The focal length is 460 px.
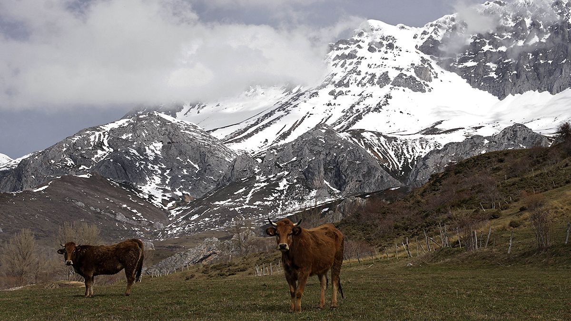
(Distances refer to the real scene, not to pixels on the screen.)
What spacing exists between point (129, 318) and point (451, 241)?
61287mm

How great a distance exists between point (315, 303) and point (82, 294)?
16449 millimetres

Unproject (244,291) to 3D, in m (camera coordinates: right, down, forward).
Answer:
(-2.74, 8.73, 30.72)

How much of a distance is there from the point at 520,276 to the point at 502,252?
14.3m

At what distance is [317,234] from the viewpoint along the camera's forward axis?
20250 millimetres

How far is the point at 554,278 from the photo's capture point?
34.0 m

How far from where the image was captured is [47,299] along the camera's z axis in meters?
26.4

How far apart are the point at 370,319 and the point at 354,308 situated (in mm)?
2688

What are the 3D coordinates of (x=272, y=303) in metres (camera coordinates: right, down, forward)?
(-0.65, 7.11, 22.94)

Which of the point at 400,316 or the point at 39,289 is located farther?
the point at 39,289

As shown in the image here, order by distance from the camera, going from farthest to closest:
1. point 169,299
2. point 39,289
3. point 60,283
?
point 60,283, point 39,289, point 169,299

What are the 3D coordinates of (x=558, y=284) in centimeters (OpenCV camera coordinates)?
(1780, 810, 3016)

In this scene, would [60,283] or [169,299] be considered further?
[60,283]

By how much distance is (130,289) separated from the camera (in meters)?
30.6

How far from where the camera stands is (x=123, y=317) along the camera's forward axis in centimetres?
1889

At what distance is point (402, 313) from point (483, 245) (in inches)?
1885

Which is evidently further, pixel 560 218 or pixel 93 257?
pixel 560 218

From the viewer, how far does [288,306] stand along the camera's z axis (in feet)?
67.3

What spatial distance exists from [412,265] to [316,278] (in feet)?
72.1

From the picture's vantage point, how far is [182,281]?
48.2 meters

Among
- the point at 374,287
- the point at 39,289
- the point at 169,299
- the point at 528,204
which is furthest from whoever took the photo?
the point at 528,204

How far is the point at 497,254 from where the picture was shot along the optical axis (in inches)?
1996

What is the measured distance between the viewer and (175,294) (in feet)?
94.7
